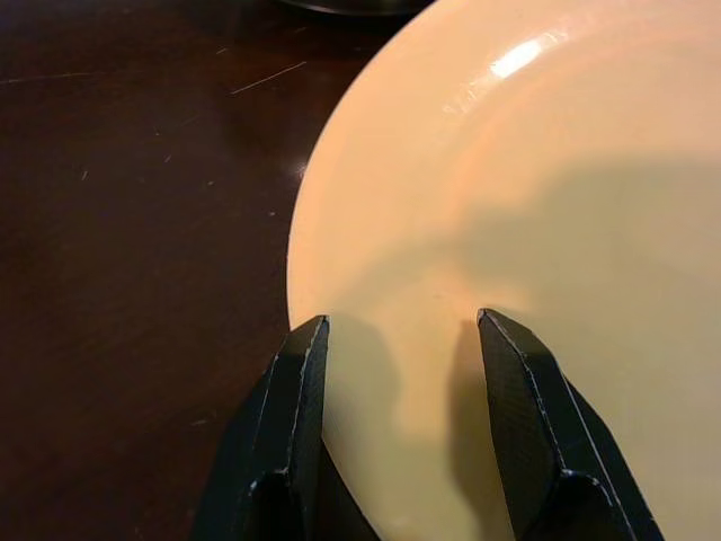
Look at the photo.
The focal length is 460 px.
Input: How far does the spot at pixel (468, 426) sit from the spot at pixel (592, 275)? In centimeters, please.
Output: about 4.7 cm
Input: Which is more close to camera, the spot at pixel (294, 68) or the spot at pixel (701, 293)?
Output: the spot at pixel (701, 293)
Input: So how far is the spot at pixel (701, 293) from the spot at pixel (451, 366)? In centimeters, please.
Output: about 6.1 cm
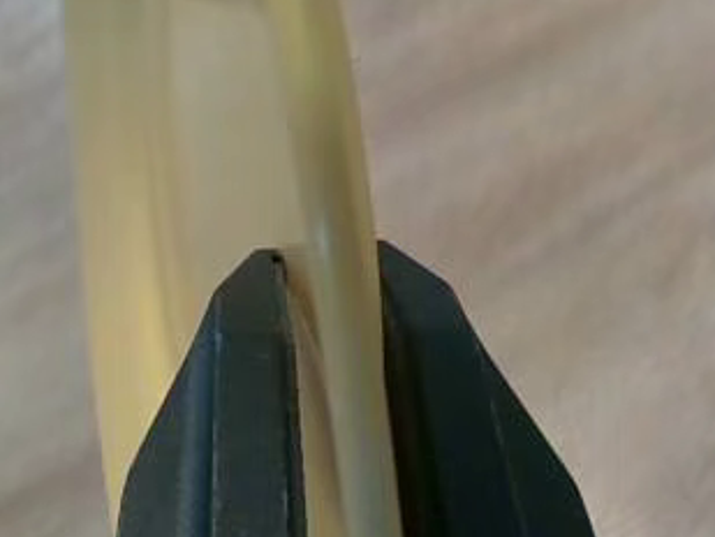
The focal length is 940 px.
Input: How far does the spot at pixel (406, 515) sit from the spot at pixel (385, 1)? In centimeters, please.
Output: about 31.6 cm
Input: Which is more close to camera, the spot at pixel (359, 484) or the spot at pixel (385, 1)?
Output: the spot at pixel (359, 484)
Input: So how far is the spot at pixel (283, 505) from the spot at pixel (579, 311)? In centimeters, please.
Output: about 17.1 cm
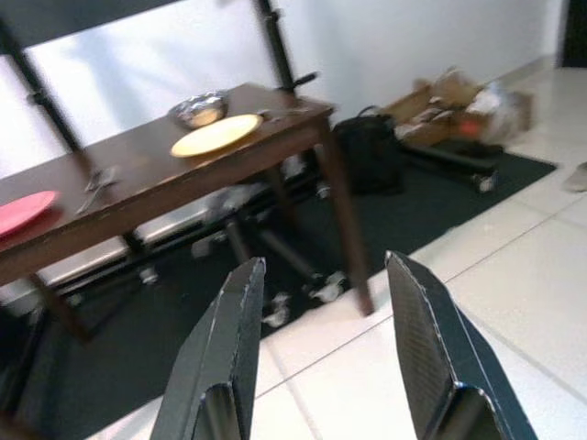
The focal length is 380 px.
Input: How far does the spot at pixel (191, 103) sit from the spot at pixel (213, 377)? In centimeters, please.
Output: about 103.0 cm
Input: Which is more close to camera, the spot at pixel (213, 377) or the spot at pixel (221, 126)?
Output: the spot at pixel (213, 377)
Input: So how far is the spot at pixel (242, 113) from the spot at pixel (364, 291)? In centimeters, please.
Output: about 59.6 cm
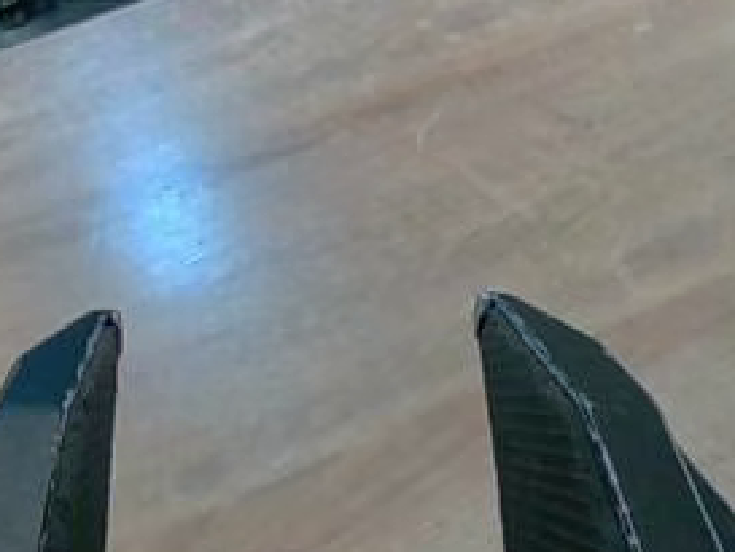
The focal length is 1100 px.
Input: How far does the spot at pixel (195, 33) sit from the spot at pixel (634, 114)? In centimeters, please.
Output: about 25.5 cm
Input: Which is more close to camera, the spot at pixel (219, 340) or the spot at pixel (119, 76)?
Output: the spot at pixel (219, 340)
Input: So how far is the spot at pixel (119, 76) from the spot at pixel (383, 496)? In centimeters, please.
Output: about 33.4 cm
